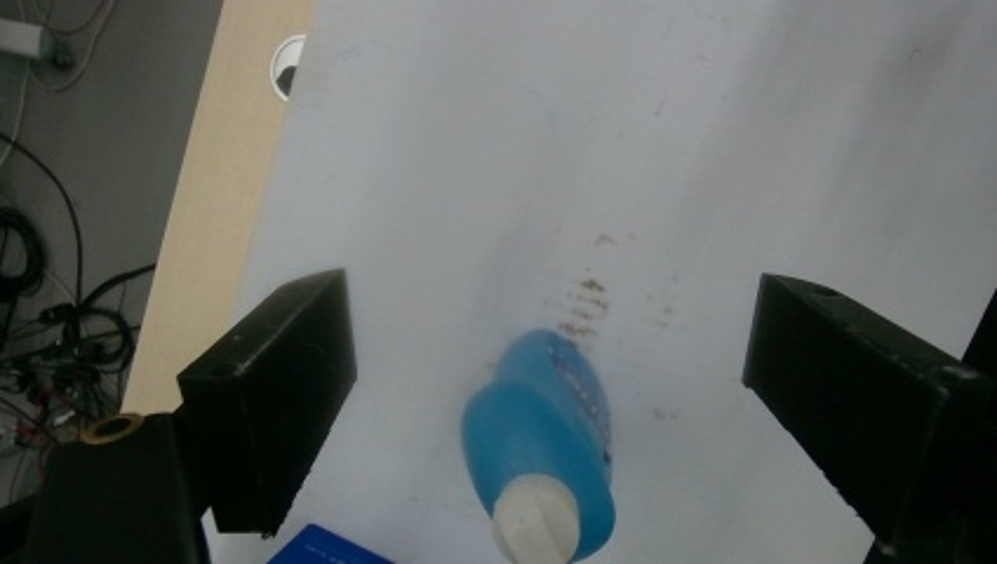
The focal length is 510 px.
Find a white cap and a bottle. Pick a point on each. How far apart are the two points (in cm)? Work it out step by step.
White cap: at (534, 520), depth ≈ 18.0 cm
Bottle: at (537, 459), depth ≈ 20.4 cm
Gap across the image ≈ 1.4 cm
Depth gap = 20.4 - 18.0 = 2.4 cm
Distance = sqrt(gap across the image^2 + depth gap^2) = sqrt(1.4^2 + 2.4^2) = 2.8 cm
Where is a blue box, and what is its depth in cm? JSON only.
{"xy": [313, 539], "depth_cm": 40.2}
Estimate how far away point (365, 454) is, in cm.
40.2
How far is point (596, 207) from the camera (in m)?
0.36
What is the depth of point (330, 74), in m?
0.38
